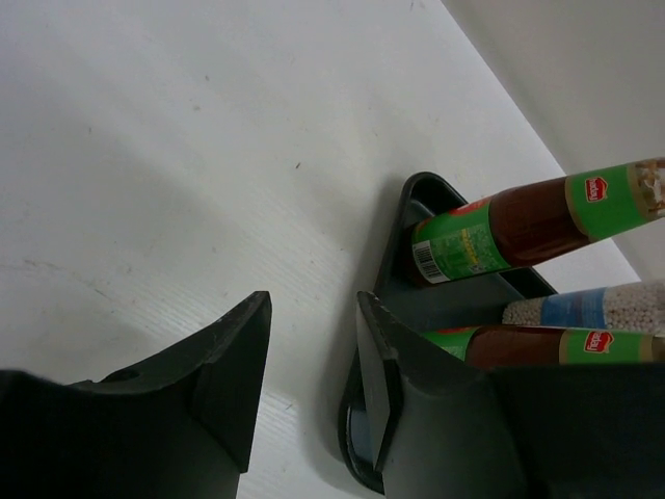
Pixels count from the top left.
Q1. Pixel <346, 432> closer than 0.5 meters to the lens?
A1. Yes.

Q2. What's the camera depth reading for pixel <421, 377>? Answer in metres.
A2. 0.069

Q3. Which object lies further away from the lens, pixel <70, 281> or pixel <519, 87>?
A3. pixel <519, 87>

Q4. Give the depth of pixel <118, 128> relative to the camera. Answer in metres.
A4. 0.211

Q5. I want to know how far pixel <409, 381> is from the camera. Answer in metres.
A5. 0.066

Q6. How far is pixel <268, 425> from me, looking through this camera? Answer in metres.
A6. 0.224

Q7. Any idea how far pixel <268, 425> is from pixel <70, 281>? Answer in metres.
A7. 0.125

